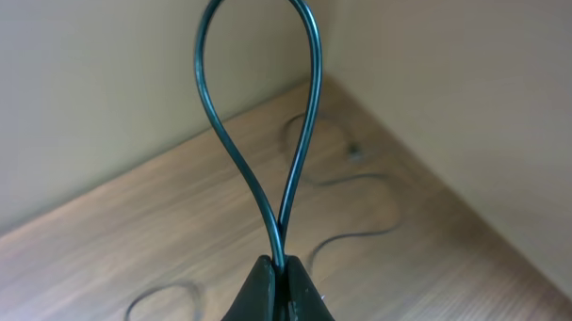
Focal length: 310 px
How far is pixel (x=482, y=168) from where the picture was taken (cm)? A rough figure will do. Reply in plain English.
The camera sees pixel (x=482, y=168) at a depth of 56 cm.
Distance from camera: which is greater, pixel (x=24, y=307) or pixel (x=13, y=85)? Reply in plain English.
Of pixel (x=24, y=307) and pixel (x=13, y=85), the camera is farther from pixel (x=24, y=307).
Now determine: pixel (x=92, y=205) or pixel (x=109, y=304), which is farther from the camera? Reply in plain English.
Comparing how far pixel (x=92, y=205) and pixel (x=109, y=304) are from the camera, the farther is pixel (x=92, y=205).
